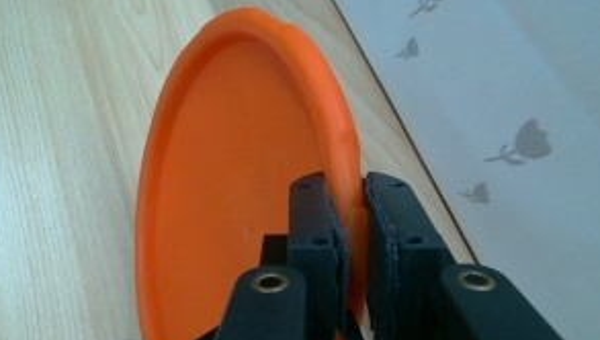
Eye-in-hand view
### Checking: how far is the white box at 574,107 from the surface at 433,162?
A: 5.6 cm
B: 17.7 cm
C: 3.1 cm
D: 9.9 cm
D: 9.9 cm

### the wooden counter at 19,138 vs the white box at 574,107, which is further away
A: the wooden counter
B: the white box
A: the wooden counter

### Looking at this photo, what's the depth of the surface at 433,162?
A: 13.8 cm
B: 26.8 cm
C: 7.1 cm
B: 26.8 cm

### Which of these is closer to the viewer: the surface at 537,207 or the surface at 441,255?
A: the surface at 537,207
B: the surface at 441,255
B: the surface at 441,255

### What distance separates the surface at 439,220 from the wooden counter at 19,138?
A: 42.2 cm
B: 24.0 cm
C: 130.2 cm
D: 74.1 cm
B: 24.0 cm

